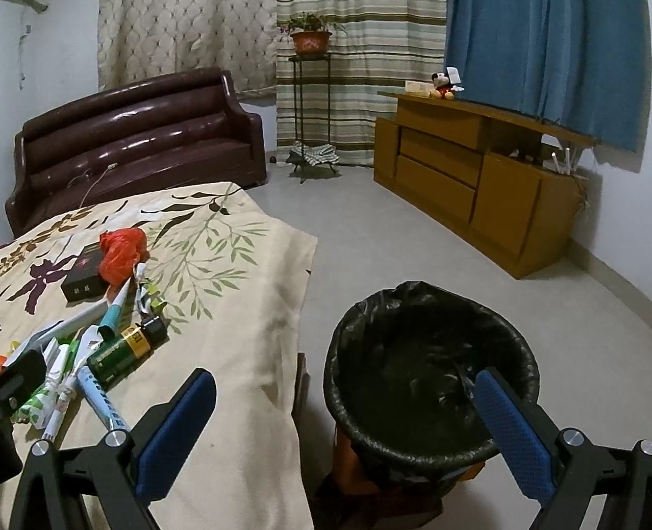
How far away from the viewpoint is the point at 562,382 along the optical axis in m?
0.769

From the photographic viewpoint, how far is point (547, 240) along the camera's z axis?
119.7 centimetres

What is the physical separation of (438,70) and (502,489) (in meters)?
2.498

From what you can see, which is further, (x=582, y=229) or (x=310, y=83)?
(x=310, y=83)

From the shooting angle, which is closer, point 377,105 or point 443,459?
point 443,459

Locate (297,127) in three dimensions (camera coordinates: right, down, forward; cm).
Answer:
(-24.9, -113.9, 242.7)

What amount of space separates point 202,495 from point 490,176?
4.804 ft

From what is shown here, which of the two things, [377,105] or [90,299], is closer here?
[90,299]

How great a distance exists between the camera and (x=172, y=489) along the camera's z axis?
4.90 inches

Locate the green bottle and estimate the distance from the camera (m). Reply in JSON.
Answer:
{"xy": [128, 347], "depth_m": 0.191}

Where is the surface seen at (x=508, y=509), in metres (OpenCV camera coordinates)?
(0.423, 0.572, 0.476)

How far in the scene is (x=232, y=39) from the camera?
2106mm

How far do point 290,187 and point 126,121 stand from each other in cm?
143.9

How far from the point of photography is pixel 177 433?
7.5 centimetres

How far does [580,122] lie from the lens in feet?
3.511

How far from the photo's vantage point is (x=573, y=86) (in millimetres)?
1013

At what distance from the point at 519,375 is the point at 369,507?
42.0 cm

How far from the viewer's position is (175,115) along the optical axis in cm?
210.1

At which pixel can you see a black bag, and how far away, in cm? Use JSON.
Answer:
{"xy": [426, 363], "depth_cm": 41.4}
